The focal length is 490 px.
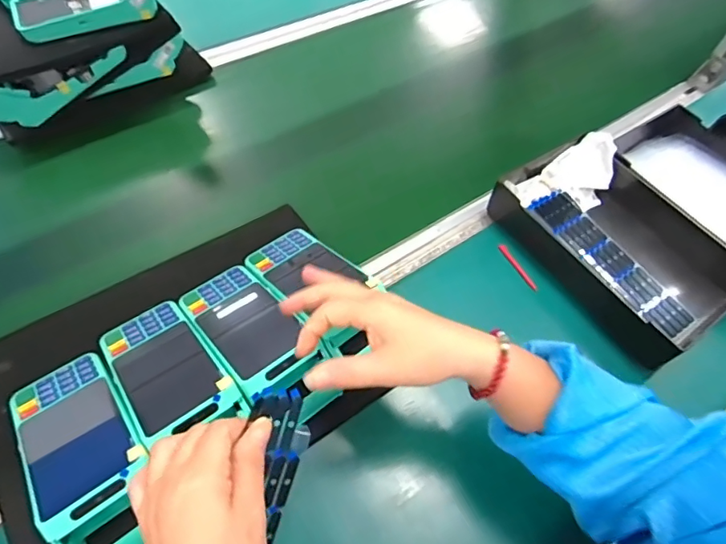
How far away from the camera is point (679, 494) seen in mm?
306

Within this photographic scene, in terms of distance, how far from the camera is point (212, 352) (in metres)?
0.43

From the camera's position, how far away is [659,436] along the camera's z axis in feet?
1.08

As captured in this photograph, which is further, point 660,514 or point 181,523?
point 660,514

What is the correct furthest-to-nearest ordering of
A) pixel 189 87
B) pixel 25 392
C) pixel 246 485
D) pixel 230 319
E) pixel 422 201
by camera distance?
pixel 422 201, pixel 189 87, pixel 230 319, pixel 25 392, pixel 246 485

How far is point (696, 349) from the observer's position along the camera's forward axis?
60.3cm

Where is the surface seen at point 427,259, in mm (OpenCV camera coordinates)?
(73, -14, 556)

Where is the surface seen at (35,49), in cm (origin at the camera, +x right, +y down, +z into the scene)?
(-36.9, -25.2, 56.6)

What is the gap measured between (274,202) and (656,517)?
0.75 m

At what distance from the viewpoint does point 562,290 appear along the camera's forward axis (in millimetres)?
538

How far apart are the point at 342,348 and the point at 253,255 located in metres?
0.15

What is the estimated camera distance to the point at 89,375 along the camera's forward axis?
16.92 inches

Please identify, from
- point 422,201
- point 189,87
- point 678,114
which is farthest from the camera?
point 422,201

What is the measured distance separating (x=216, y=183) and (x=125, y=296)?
0.741ft

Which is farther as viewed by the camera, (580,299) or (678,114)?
(678,114)

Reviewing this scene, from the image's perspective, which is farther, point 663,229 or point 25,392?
point 663,229

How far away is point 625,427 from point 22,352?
505 millimetres

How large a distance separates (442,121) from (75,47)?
1.755ft

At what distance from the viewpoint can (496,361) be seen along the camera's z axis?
1.102ft

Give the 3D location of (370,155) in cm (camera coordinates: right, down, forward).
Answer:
(1.4, -21.1, 89.2)

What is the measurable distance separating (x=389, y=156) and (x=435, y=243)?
0.36 meters

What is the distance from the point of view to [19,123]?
1.929 feet

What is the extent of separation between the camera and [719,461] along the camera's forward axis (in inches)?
11.75
